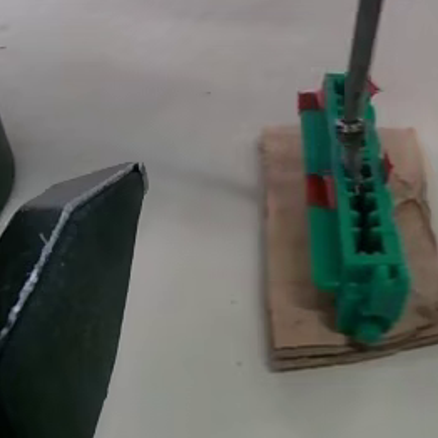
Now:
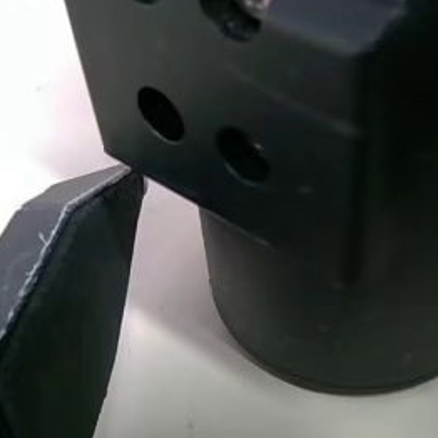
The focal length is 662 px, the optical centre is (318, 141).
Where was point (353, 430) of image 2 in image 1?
out of view
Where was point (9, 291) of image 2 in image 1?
on the gripper
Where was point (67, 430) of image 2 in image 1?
on the gripper
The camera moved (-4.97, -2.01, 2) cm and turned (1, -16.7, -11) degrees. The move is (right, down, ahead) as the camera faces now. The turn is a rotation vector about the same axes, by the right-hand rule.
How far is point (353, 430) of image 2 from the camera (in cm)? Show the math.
Match in image 1: out of view, so can't triangulate
Depth by eye: about 9.0 cm
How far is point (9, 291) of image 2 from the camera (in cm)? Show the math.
Match in image 1: it moves with the camera, so can't triangulate
Depth by eye: about 6.4 cm
